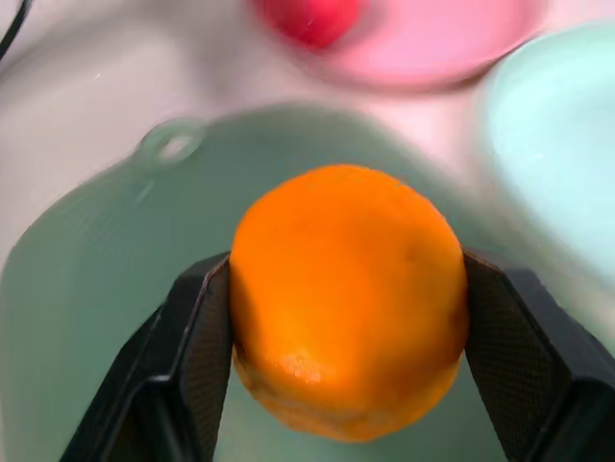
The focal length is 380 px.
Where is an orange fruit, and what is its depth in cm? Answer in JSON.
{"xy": [349, 286], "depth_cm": 7.6}
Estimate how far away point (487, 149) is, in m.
0.20
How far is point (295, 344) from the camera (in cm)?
7.4
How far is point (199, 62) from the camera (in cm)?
26.4
